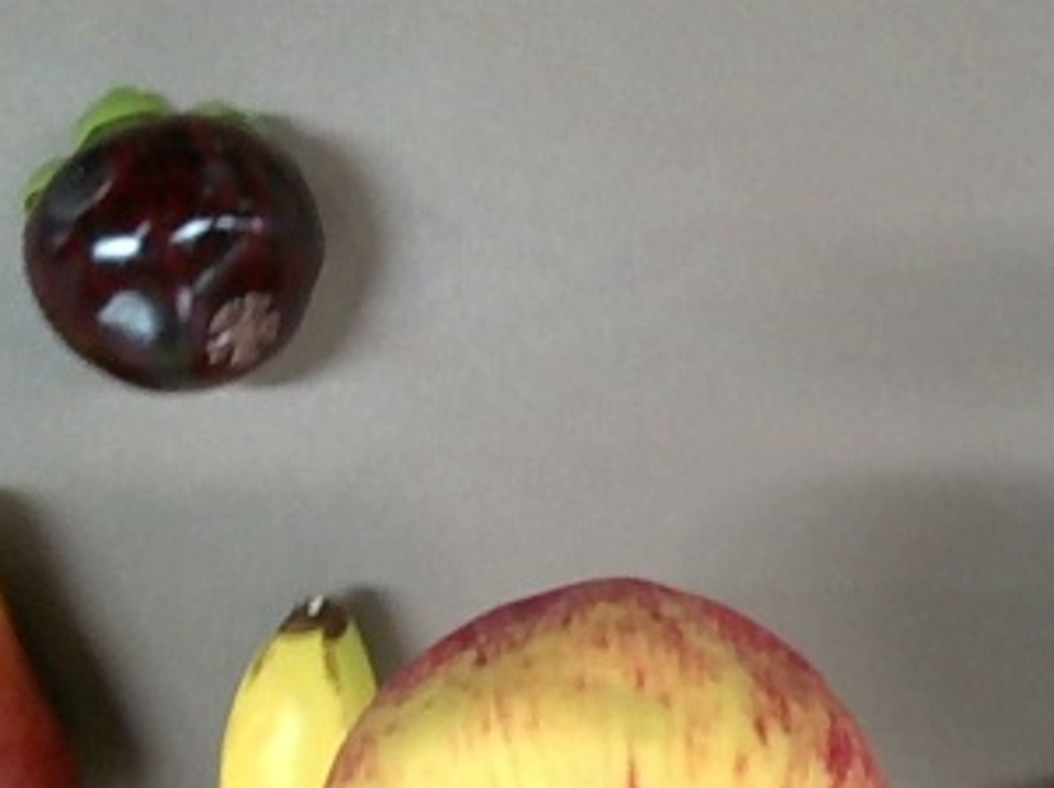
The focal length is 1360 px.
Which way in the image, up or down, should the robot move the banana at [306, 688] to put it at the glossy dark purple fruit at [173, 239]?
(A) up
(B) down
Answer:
(A) up
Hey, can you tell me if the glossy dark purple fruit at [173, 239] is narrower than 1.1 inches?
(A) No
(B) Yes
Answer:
(A) No
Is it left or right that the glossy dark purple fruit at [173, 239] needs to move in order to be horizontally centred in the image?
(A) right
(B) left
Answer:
(A) right
